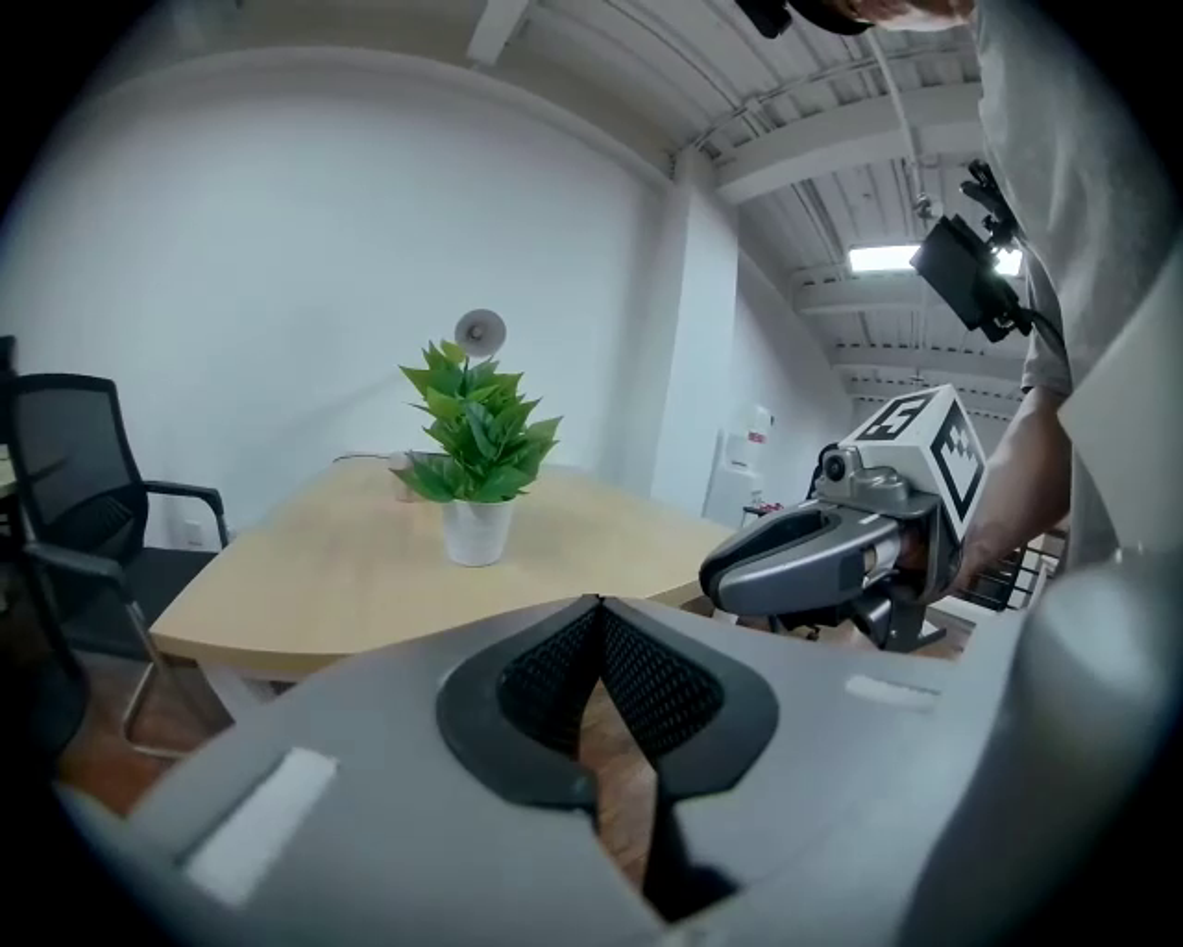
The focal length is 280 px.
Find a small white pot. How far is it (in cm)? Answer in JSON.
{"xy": [477, 533], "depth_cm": 33.3}
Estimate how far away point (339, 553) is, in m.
0.29
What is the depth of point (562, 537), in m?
0.50
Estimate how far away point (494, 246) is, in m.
0.95
